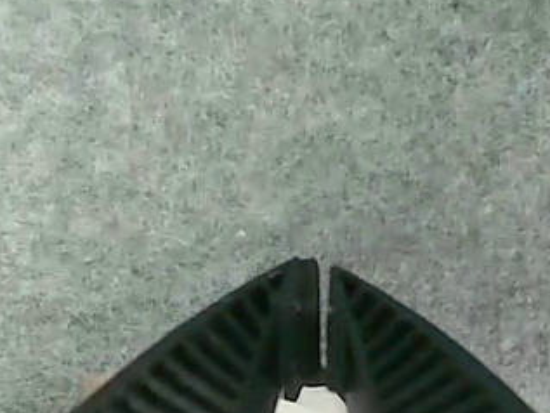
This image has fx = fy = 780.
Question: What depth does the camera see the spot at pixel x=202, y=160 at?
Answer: About 22.1 centimetres.

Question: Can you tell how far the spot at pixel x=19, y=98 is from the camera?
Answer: About 22.0 centimetres.

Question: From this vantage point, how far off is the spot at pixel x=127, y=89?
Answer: About 21.6 centimetres.

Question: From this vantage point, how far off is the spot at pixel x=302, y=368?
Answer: About 12.5 centimetres.

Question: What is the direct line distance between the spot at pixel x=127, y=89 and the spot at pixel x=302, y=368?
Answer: About 11.6 centimetres.

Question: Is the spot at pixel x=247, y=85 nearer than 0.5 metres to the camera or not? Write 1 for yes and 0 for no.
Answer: 1

